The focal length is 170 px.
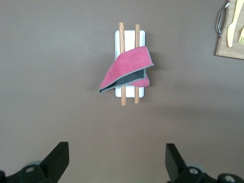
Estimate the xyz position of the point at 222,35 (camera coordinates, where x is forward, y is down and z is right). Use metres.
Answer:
(0.552, -0.195, 0.348)

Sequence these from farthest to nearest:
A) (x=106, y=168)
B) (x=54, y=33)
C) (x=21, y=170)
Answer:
(x=106, y=168)
(x=54, y=33)
(x=21, y=170)

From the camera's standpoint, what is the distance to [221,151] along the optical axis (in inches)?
25.00

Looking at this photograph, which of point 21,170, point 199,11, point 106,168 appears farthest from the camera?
point 106,168

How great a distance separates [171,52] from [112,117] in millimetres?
329

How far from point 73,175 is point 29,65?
488mm

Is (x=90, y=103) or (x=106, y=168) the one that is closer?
(x=90, y=103)

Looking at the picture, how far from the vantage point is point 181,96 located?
0.612 metres

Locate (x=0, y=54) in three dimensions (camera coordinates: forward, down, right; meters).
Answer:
(0.642, -0.143, -0.466)

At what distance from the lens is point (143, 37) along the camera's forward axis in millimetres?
575

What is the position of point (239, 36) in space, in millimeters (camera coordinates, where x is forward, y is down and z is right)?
(542, -191, 401)

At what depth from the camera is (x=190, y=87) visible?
1.977ft

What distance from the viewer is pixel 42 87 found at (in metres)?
0.652

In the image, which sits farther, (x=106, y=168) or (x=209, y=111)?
(x=106, y=168)

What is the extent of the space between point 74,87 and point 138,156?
1.241ft

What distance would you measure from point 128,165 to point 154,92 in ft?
1.061

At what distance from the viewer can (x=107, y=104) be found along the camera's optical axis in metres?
0.642

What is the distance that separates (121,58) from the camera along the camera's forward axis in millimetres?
474

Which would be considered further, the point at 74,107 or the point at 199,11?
the point at 74,107

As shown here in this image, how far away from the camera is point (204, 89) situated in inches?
23.60

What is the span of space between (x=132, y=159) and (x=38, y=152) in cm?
39.6

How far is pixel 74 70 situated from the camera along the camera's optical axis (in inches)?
24.77

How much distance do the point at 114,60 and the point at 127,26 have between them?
0.424 feet
